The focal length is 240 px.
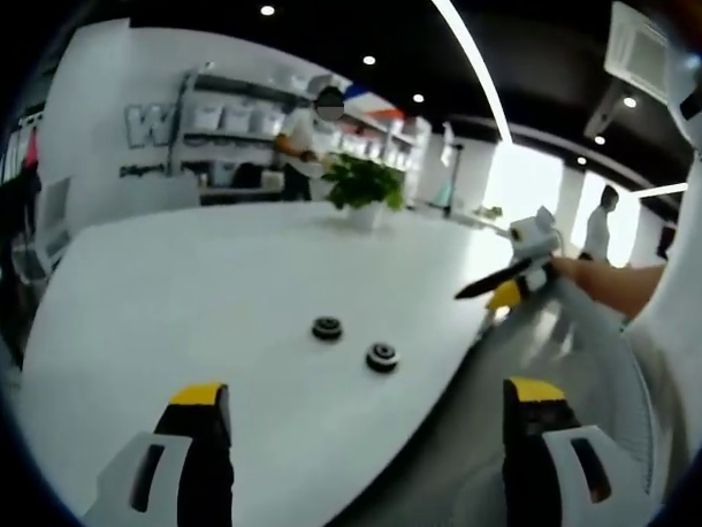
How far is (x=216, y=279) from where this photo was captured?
434mm

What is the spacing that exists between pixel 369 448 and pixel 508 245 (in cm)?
165.7

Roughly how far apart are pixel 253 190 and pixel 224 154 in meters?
0.686

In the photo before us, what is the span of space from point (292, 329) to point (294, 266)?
0.762ft

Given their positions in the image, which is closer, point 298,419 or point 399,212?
point 298,419

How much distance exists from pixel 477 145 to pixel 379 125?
271.4 cm

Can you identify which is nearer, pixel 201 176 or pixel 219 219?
pixel 219 219

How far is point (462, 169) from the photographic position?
474.1cm

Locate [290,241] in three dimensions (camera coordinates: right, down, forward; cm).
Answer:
(-18.1, -6.8, 71.8)

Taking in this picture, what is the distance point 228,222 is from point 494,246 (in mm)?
1385

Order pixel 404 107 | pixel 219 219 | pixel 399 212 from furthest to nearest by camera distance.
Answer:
pixel 404 107 → pixel 399 212 → pixel 219 219

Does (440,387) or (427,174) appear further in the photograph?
(427,174)

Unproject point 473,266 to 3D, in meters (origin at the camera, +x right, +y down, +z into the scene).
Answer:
(0.437, 0.008, 0.801)

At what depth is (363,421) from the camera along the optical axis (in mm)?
216

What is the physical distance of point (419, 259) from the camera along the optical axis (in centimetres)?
76.4

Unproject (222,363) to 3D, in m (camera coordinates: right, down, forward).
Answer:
(-0.158, 0.119, 0.252)

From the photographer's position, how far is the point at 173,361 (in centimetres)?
22.5

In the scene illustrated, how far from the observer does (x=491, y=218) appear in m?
3.841

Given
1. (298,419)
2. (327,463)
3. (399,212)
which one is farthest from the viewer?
(399,212)

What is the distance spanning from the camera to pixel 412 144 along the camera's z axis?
4.097m

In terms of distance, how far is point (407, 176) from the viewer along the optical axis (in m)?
4.600

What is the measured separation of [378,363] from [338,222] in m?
0.839

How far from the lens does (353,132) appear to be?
3247 mm
